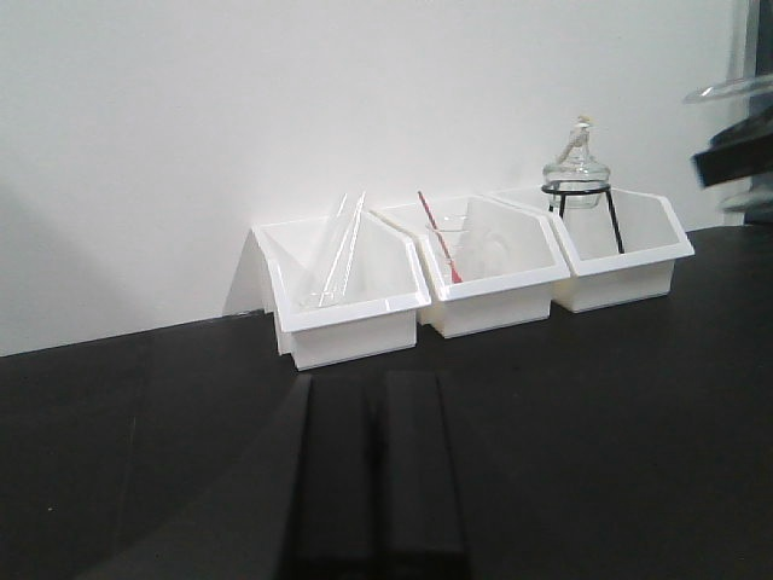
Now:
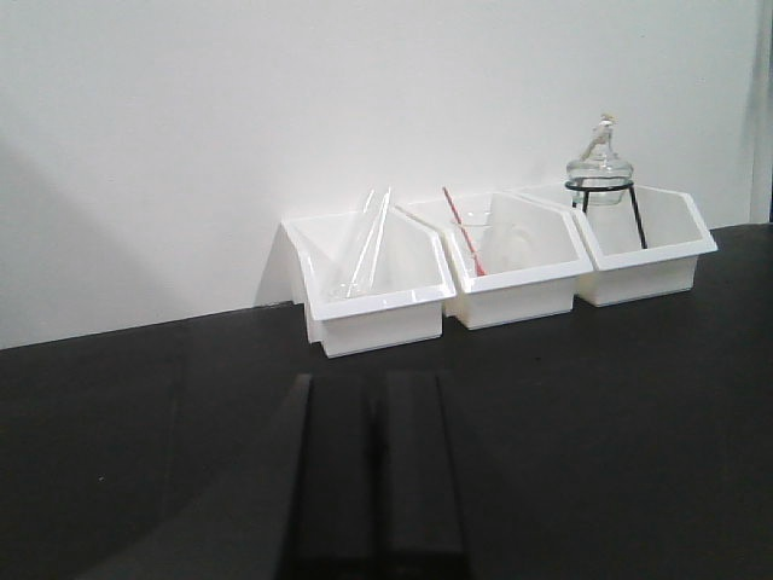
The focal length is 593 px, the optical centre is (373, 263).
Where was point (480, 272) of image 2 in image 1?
[456, 279]
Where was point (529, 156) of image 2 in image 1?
[505, 159]
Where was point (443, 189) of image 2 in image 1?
[418, 193]
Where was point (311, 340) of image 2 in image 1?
[281, 351]
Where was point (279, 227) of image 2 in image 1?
[249, 234]
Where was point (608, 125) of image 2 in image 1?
[584, 127]
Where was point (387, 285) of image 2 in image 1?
[360, 294]
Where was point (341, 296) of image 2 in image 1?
[312, 306]
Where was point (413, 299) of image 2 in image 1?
[387, 307]
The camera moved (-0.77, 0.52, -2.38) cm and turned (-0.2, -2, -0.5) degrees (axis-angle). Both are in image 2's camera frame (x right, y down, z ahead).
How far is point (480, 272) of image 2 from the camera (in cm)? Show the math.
Match in image 1: (456, 279)
Lens distortion: small
With the camera's turn undone = (456, 279) rotated by (0.2, 2, 0.5) degrees = (477, 278)
Parallax in y = 278 − 272 = 6 px, too small to triangulate
Depth ≈ 75.6 cm
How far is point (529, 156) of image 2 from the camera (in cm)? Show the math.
Match in image 1: (505, 159)
Lens distortion: small
With the camera's turn undone = (505, 159) rotated by (0.2, 2, 0.5) degrees = (528, 157)
Parallax in x = 528 − 529 = -1 px, too small to triangulate
Depth ≈ 85.1 cm
